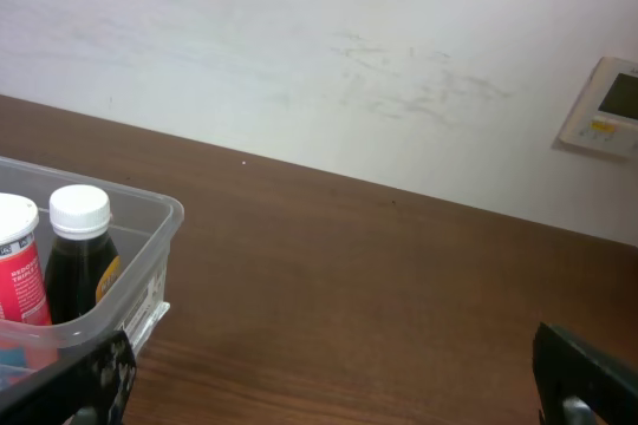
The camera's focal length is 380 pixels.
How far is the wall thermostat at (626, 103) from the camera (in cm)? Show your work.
Real size ~ 13.4 cm
Edge pixels: (614, 154), (636, 64)
Size in the image = sqrt((636 - 614)**2 + (154 - 64)**2) = 93 px
Distance from the camera = focal length * real size / size in the image = 380 * 13.4 / 93 = 54.8 cm
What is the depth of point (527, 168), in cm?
63.1
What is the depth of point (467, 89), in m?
0.578
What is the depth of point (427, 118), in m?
0.603
